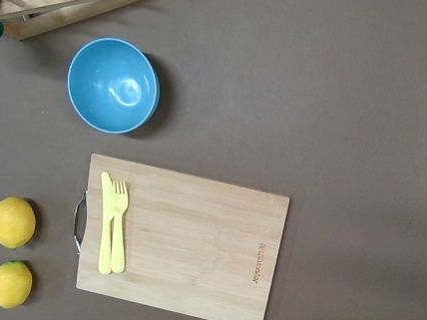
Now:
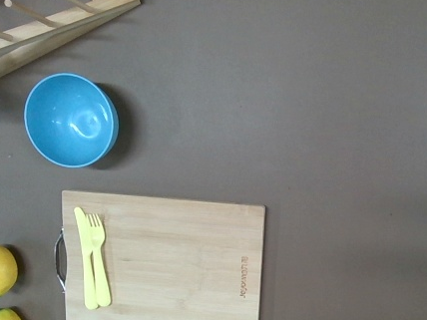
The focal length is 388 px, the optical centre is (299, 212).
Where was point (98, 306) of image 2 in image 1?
[111, 272]
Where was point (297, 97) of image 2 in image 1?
[338, 96]
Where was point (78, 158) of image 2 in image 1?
[114, 123]
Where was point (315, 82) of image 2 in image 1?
[358, 84]
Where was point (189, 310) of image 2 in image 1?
[200, 288]
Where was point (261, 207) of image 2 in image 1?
[286, 198]
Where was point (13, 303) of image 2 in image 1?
[26, 257]
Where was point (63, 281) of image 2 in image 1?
[79, 243]
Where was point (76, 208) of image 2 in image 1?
[103, 173]
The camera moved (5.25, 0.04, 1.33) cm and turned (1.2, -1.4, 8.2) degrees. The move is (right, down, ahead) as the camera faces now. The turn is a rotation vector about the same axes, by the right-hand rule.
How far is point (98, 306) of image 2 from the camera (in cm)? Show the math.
In image 1: (111, 272)
Lens distortion: small
Without the rotation = (111, 272) rotated by (-1.2, 1.4, -8.2) degrees = (133, 305)
Disparity in x = 133 - 98 = 35 px
Pixels from centre = 133 - 299 = -166 px
Depth = (focal length * move right - pixels from centre * move ahead) / disparity = (388 * 5.25 - (-166) * 1.33) / 35 = (2037 - (-220.78)) / 35 = 2257.78 / 35 = 64.5 cm
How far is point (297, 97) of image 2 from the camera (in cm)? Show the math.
In image 1: (338, 96)
Lens distortion: small
Without the rotation = (338, 96) rotated by (-1.2, 1.4, -8.2) degrees = (331, 100)
Disparity in x = 331 - 297 = 34 px
Pixels from centre = 331 - 299 = 32 px
Depth = (focal length * move right - pixels from centre * move ahead) / disparity = (388 * 5.25 - 32 * 1.33) / 34 = (2037 - 42.56) / 34 = 1994.44 / 34 = 58.7 cm
